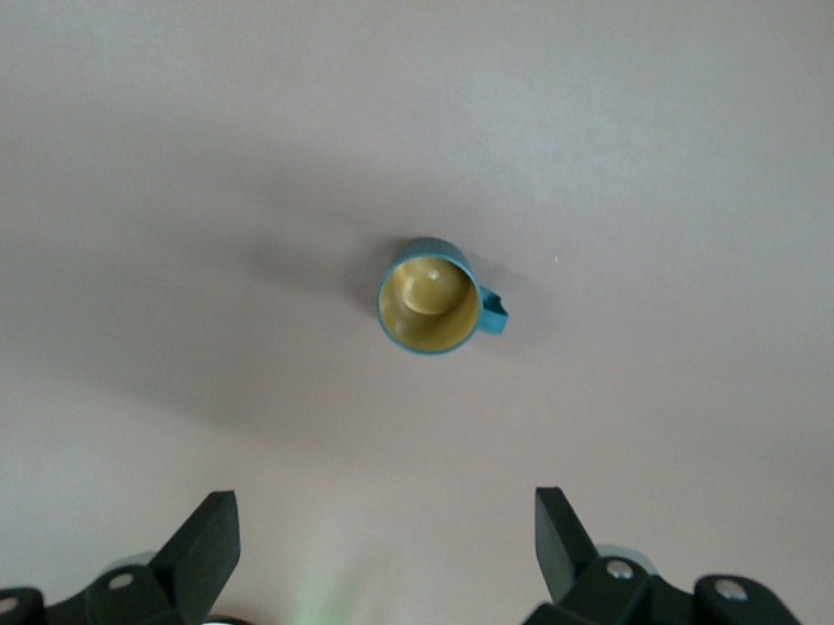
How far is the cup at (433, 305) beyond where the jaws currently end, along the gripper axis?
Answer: Estimated 0.319 metres.
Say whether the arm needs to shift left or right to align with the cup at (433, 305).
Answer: Right, that's it.
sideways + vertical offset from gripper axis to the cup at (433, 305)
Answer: The gripper should go 0.026 metres to the right and 0.032 metres up.
